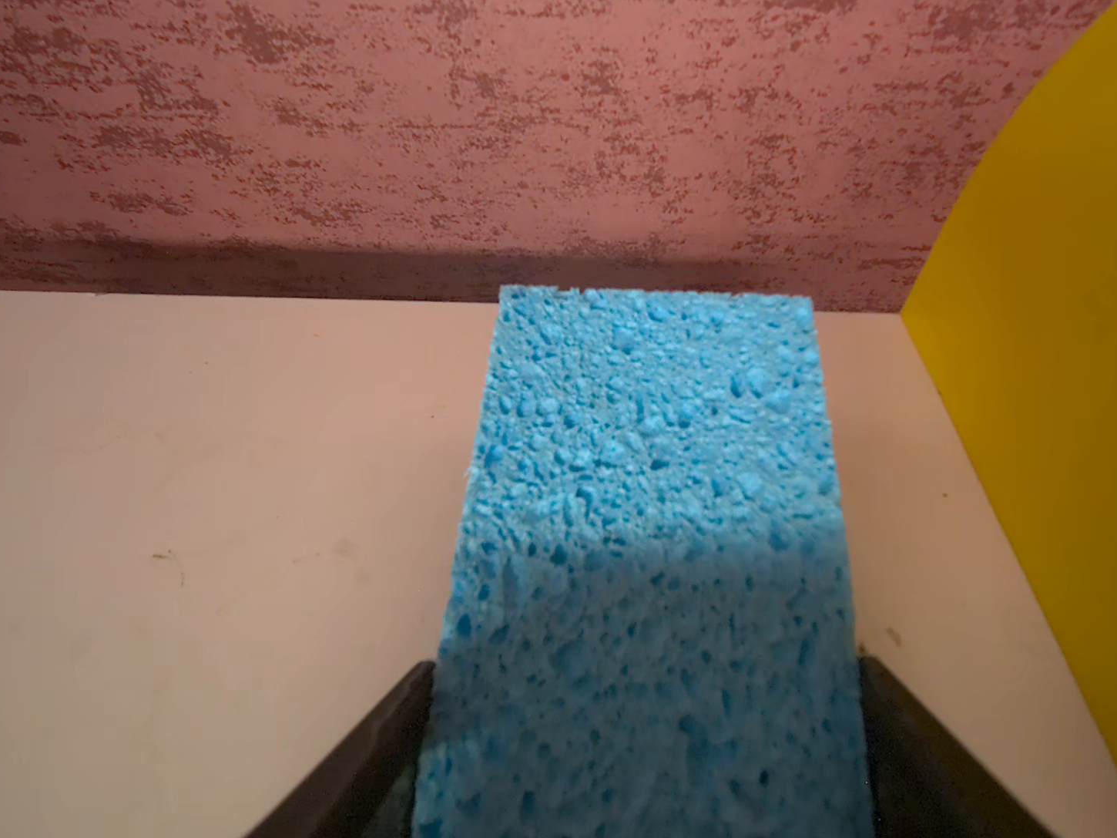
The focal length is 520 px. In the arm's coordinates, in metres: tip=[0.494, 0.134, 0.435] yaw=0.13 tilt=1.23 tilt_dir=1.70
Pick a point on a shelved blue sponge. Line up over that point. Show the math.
Shelved blue sponge: pixel (669, 481)
Spot straight below the gripper: (639, 721)
Offset right in the image ≈ 0.005 m
Offset up in the image ≈ 0.029 m
Image right, in the arm's axes = (cos(yaw), sin(yaw)) = (cos(0.13), sin(0.13)) = (0.992, 0.130)
Image up, in the arm's axes = (-sin(yaw), cos(yaw)) = (-0.130, 0.992)
Move = offset right × image right + offset up × image up = 0.005 × (0.992, 0.130) + 0.029 × (-0.130, 0.992) = (0.001, 0.029) m
New position = tip + move = (0.494, 0.134) + (0.001, 0.029) = (0.495, 0.163) m
Distance to move = √(0.001² + 0.029²) = 0.029 m
Lined up to begin with (within 0.02 m)? 0.029 ≥ 0.02, so no
